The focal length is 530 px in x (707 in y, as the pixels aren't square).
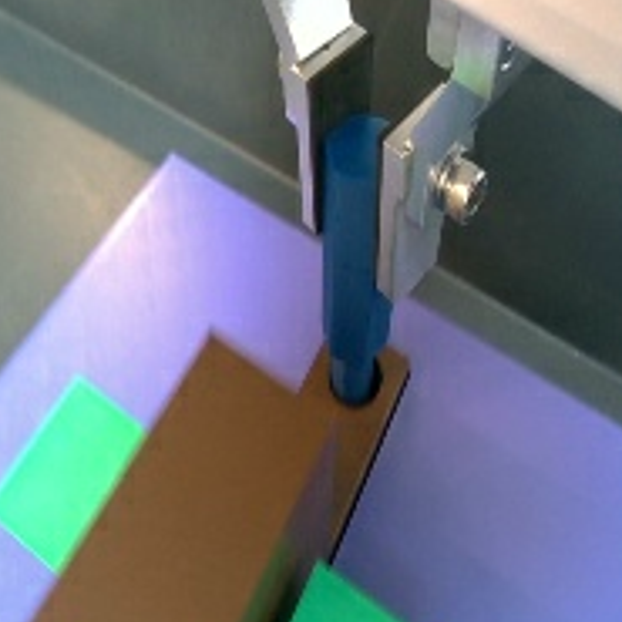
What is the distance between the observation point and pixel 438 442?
184 mm

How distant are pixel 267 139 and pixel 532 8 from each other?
0.801ft

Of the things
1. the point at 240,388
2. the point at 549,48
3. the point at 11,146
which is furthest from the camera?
the point at 11,146

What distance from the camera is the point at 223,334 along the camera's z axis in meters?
0.20

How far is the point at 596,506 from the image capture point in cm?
17.3

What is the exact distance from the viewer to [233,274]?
0.22m

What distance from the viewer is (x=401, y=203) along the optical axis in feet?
0.36

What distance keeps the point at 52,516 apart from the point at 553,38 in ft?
0.40

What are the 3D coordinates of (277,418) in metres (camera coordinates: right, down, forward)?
(-0.006, 0.016, 0.101)

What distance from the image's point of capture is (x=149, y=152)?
32.3 centimetres

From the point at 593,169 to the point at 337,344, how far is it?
5.72 inches

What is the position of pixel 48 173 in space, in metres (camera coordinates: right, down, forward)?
(-0.152, -0.060, 0.316)

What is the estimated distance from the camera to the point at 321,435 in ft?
0.33

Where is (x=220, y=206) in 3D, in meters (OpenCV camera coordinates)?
(-0.039, -0.034, 0.233)

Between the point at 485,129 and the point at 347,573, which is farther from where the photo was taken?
the point at 485,129

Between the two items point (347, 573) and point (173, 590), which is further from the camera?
point (347, 573)

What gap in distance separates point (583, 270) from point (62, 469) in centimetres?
22.8

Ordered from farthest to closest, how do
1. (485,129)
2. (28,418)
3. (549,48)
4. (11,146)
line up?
(11,146), (485,129), (28,418), (549,48)

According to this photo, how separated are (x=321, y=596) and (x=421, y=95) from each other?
0.20m

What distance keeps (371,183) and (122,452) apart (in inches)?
2.96

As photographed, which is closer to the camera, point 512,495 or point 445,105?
point 445,105

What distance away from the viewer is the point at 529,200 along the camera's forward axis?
245 mm

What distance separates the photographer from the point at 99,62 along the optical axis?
353 millimetres
